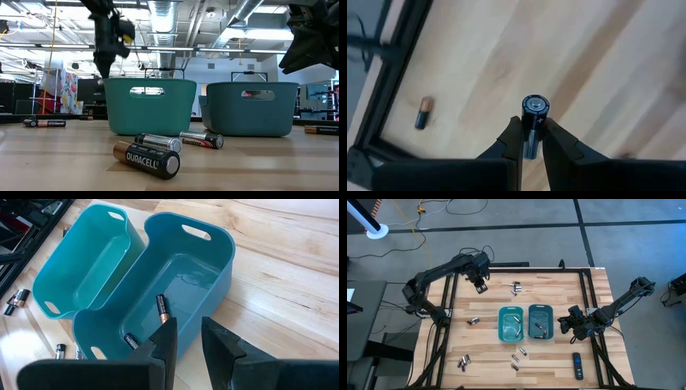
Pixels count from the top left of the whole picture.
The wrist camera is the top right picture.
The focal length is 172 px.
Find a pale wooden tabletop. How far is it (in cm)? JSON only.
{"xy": [585, 63], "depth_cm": 23.0}
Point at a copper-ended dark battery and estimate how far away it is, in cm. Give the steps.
Pixel: (424, 112)
Endpoints: (420, 128), (429, 96)
Size in the image = sqrt((429 - 420)^2 + (128 - 96)^2) = 33 px
Actual size: about 5.3 cm
Depth = focal length * actual size / size in the image = 172 * 5.3 / 33 = 27.6 cm
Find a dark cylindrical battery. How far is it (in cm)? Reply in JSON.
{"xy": [533, 117], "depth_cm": 8.7}
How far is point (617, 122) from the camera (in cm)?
24.8
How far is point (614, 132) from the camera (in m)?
0.252
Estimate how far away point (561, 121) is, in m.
0.253
